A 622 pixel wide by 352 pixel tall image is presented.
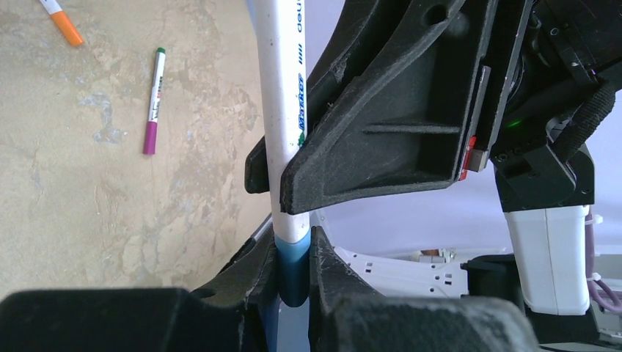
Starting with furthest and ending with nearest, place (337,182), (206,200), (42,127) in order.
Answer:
(206,200) > (42,127) > (337,182)

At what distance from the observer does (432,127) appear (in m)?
0.122

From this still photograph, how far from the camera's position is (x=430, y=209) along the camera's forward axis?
717mm

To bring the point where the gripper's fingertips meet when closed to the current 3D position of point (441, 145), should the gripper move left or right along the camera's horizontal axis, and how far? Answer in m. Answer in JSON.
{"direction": "right", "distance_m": 0.059}

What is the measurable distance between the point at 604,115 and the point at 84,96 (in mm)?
436

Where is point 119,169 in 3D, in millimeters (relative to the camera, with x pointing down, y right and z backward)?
(-11, -222, -355)

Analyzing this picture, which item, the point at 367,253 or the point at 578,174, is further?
the point at 367,253

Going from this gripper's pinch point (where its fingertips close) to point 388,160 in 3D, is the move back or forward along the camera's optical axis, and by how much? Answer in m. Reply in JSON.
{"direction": "back", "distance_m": 0.025}

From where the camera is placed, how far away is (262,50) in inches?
3.19

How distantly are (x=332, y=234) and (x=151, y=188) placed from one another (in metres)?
0.543

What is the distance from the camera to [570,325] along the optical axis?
1.046ft

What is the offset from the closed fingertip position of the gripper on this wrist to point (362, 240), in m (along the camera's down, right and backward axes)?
(0.137, 0.131, -0.679)

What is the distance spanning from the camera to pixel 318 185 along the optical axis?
97 millimetres

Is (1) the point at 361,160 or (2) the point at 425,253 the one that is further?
(2) the point at 425,253

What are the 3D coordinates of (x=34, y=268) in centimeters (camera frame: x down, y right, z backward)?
(8.1, -25.4, -28.3)

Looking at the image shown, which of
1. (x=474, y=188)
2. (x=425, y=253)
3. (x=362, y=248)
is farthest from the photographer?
(x=362, y=248)

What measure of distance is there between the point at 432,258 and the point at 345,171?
27.82 inches

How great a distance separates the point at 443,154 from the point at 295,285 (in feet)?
0.256

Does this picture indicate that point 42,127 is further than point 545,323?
No

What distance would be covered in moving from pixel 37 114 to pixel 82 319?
355 mm

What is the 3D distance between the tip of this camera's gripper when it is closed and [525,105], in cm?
16.5

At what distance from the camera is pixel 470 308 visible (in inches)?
1.32

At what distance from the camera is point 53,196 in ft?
0.978

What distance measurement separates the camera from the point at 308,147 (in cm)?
9.2

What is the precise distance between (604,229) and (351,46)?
31.62 inches

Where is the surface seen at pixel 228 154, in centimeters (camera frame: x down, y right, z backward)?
(-4.1, -14.3, -51.9)

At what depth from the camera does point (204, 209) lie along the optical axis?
1.536ft
